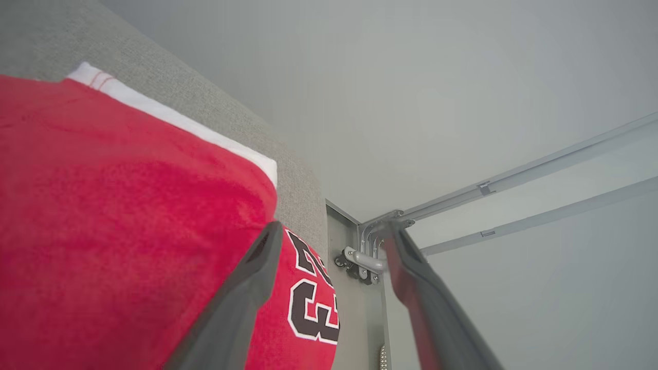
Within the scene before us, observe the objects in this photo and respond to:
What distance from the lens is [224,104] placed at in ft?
0.745

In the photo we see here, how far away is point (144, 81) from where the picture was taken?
6.94 inches

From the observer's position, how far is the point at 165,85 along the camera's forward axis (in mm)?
188

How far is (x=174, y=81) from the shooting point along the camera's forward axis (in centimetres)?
19.6

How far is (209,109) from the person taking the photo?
21.2 cm

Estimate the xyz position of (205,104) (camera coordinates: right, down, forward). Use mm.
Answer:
(-104, -87, 210)

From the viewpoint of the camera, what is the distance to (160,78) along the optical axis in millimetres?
187

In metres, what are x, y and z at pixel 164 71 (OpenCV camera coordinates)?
(-0.129, -0.107, 0.194)

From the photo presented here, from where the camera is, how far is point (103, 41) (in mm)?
165

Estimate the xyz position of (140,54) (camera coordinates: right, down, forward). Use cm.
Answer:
(-14.2, -11.5, 18.3)

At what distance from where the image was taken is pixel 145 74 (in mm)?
179

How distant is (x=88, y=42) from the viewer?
0.158m
